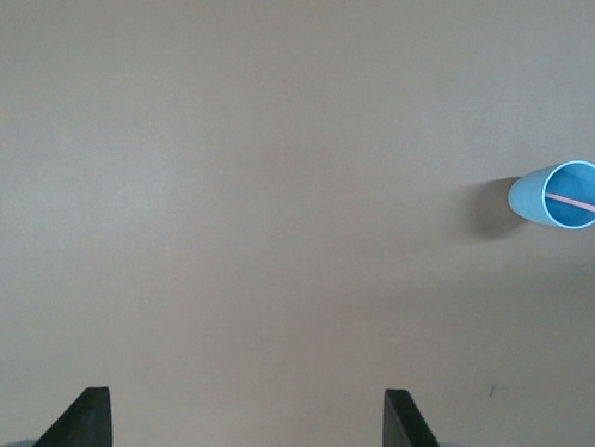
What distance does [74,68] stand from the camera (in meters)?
0.61

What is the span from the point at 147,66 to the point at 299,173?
0.25 meters

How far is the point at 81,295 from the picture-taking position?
62.1 cm

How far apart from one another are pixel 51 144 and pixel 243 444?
492 millimetres

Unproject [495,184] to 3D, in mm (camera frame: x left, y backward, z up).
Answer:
(-268, -642, 52)

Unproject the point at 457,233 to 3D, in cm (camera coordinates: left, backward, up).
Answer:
(-21.8, -64.3, -1.4)

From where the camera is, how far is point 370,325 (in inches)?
25.33

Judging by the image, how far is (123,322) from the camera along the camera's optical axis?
62.6 centimetres

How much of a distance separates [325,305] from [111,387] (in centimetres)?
32.2

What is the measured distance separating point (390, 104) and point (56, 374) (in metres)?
0.59

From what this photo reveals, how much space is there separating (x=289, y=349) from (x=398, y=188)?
0.27 m

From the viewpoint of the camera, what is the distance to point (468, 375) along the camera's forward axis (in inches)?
25.75

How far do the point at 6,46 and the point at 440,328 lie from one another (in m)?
0.70

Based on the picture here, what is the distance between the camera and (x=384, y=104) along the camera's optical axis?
0.63 meters

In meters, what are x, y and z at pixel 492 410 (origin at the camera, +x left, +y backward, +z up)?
(-0.278, -0.658, -0.267)

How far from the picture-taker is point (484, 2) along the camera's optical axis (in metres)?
0.63

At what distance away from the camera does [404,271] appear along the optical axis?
0.64 meters

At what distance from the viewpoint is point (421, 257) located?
642 mm
